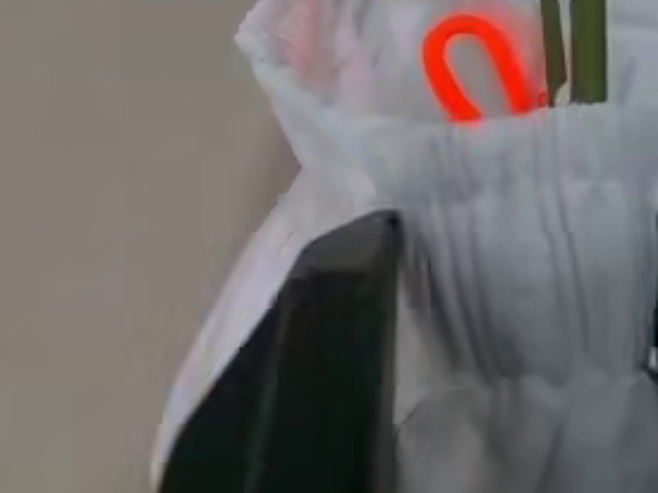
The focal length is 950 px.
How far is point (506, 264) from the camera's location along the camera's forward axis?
8.6 cm

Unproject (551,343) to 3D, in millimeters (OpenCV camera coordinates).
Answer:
(21, 9, 86)

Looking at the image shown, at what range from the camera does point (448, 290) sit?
0.290 feet

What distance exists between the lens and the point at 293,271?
79 millimetres

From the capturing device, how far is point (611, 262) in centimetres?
8.3

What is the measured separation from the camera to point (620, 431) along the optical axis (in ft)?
0.27

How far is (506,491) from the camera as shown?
8.5 centimetres

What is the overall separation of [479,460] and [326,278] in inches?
0.99

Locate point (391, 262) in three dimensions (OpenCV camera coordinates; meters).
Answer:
(0.005, 0.001, 0.081)

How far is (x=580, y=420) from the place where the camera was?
84mm

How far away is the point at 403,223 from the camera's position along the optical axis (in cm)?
9.0

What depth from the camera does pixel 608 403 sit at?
0.274ft

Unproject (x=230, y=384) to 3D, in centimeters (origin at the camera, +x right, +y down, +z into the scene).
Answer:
(-0.7, 1.0, 7.1)
